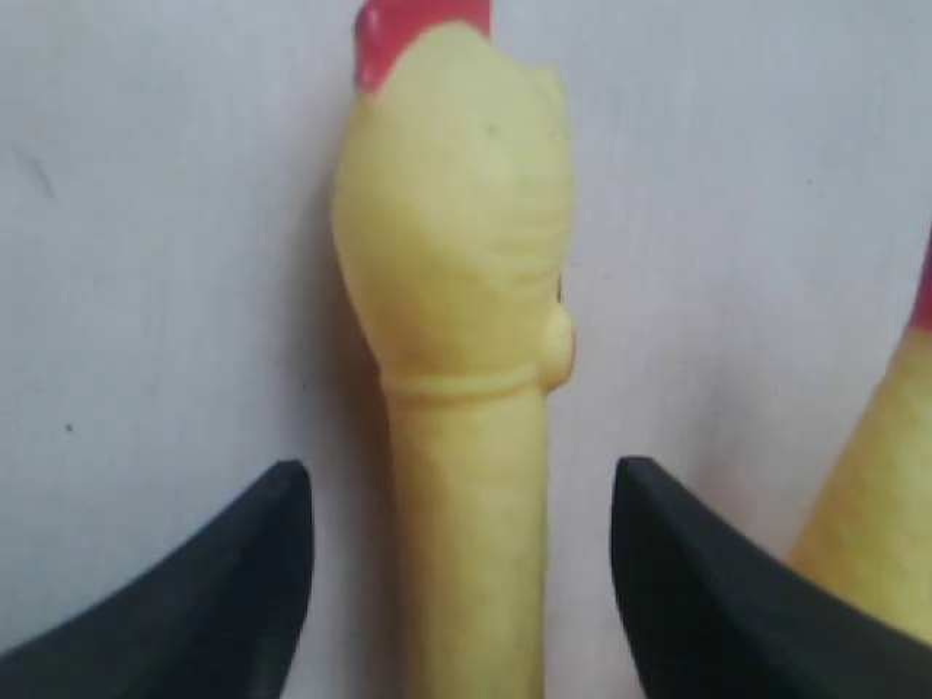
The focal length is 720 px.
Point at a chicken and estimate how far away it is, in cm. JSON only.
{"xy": [455, 190], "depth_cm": 8.6}
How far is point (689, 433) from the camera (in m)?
0.174
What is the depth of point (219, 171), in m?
0.125
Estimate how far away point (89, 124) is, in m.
0.117
